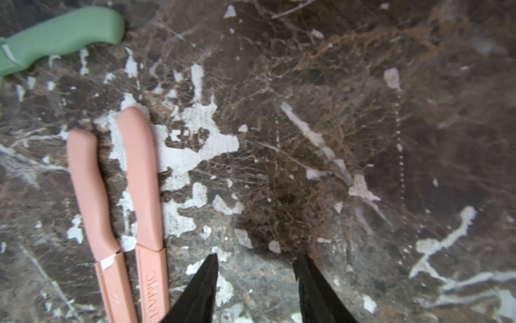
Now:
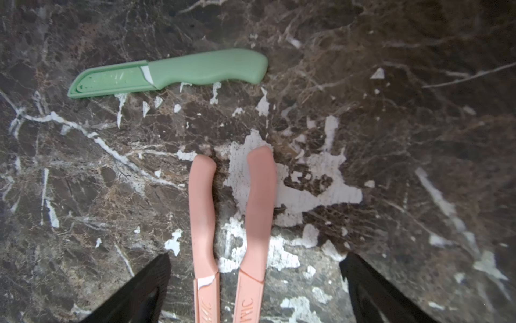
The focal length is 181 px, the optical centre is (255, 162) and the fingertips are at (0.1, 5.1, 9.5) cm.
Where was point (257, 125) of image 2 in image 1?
[129, 88]
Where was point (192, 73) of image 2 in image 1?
[49, 43]
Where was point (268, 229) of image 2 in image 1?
[156, 195]
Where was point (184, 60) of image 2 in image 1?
[38, 30]
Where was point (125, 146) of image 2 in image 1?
[9, 137]
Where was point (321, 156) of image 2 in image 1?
[194, 108]
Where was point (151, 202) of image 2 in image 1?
[46, 191]
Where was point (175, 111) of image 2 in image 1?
[49, 89]
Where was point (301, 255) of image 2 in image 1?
[195, 216]
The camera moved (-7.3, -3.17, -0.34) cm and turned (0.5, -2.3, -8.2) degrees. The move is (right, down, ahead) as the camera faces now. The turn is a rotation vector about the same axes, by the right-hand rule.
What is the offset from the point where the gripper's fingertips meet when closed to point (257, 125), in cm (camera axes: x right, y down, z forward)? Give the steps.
In image 1: (129, 88)
Lens distortion: small
With the camera's turn undone = (129, 88) rotated by (-0.5, 2.3, 8.2) degrees = (151, 75)
Shift in x = 151 − 257 = -106 px
Pixels from centre = 151 − 255 = -104 px
Depth = (focal length × move right − pixels from centre × move ahead) / shift = (181 × (-7.3) − (-104) × (-0.34)) / (-106) = (-1321.3 − 35.36) / (-106) = -1356.66 / (-106) = 12.8 cm
Right of the camera ≈ 0.1 cm
Down from the camera ≈ -2.4 cm
Offset = (right, down, depth) − fingertips = (0.1, -2.4, 12.8) − (0.1, 5.1, 9.5) = (0.0, -7.5, 3.3) cm
If I closed now, would that point be between the fingertips? no
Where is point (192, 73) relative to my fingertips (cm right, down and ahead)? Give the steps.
In image 1: (49, 43)
Lens distortion: small
With the camera's turn undone = (49, 43) rotated by (-0.5, 2.3, 8.2) degrees = (84, 24)
Shift in x = 84 − 192 = -108 px
Pixels from centre = 84 − 255 = -171 px
Depth = (focal length × move right − pixels from centre × move ahead) / shift = (181 × (-7.3) − (-171) × (-0.34)) / (-108) = (-1321.3 − 58.14) / (-108) = -1379.44 / (-108) = 12.8 cm
Right of the camera ≈ -4.5 cm
Down from the camera ≈ -5.8 cm
Offset = (right, down, depth) − fingertips = (-4.5, -5.8, 12.8) − (0.1, 5.1, 9.5) = (-4.6, -10.9, 3.3) cm
If I closed now, would that point be between the fingertips? no
